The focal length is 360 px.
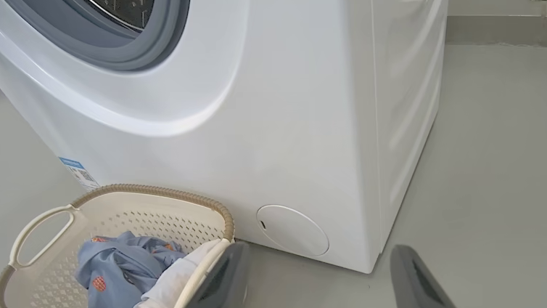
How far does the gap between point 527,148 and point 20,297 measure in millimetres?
776

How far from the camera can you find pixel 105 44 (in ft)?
1.448

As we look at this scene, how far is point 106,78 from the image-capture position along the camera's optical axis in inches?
18.24

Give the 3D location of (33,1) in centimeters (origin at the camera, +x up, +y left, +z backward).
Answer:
(17.5, 27.6, -45.3)

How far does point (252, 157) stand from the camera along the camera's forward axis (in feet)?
1.296

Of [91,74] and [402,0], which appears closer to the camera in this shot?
[402,0]

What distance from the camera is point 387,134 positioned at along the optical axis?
0.381 metres

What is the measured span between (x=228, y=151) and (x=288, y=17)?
0.589 feet

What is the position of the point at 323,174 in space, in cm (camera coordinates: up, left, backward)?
(-2.1, -5.1, -35.7)

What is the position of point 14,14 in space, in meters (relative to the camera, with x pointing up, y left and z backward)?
(0.167, 0.312, -0.473)

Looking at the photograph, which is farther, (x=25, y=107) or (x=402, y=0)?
(x=25, y=107)

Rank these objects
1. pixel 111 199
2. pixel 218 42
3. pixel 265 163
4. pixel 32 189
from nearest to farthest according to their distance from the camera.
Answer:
pixel 218 42 → pixel 265 163 → pixel 111 199 → pixel 32 189

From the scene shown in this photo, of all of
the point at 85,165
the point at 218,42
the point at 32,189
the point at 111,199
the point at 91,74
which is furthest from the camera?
the point at 32,189

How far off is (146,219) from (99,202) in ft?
0.233

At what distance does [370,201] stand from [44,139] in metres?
0.561

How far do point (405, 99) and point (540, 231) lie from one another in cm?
26.2

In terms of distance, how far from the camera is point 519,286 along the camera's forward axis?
1.281 ft

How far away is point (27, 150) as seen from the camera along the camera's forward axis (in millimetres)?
1010

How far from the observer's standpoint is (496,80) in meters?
0.747

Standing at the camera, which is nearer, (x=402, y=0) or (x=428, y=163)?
(x=402, y=0)

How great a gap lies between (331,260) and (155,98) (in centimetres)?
29.4

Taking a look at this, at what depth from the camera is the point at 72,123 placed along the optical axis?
0.548 meters

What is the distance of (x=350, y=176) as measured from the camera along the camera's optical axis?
0.338 metres
